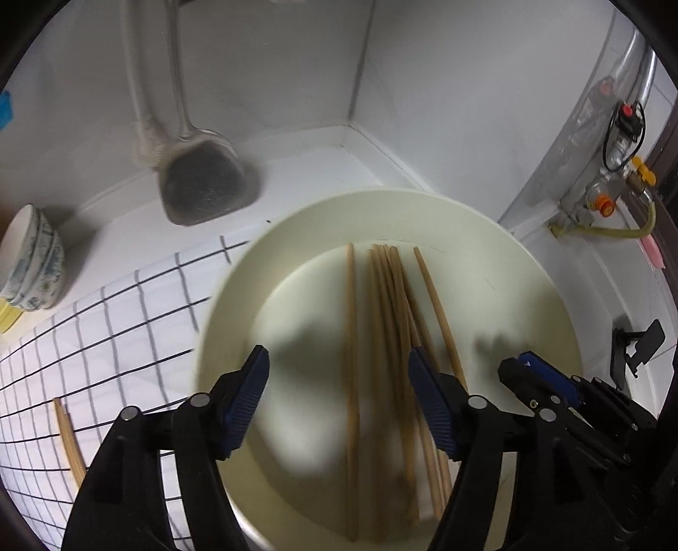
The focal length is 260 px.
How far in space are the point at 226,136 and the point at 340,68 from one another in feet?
0.574

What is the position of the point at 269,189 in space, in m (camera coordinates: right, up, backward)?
(-0.084, 0.114, -0.294)

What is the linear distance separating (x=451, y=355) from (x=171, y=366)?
23.3 centimetres

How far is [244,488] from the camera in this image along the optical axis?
98mm

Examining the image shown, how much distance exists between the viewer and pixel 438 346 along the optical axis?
0.197 meters

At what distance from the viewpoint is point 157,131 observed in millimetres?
198

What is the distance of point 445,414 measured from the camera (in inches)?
2.89

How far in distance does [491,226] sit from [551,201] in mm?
249

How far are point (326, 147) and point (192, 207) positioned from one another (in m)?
0.218

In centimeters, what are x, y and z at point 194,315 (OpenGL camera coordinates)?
(-12.6, -2.8, -20.0)

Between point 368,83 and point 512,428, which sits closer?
point 512,428

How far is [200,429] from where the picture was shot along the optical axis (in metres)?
0.059

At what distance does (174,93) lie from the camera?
0.179 meters

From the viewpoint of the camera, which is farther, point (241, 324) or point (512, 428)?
point (241, 324)

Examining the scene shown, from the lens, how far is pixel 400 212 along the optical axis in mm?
215

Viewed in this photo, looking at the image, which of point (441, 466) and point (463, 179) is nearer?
point (441, 466)

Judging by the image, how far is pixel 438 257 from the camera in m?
0.239
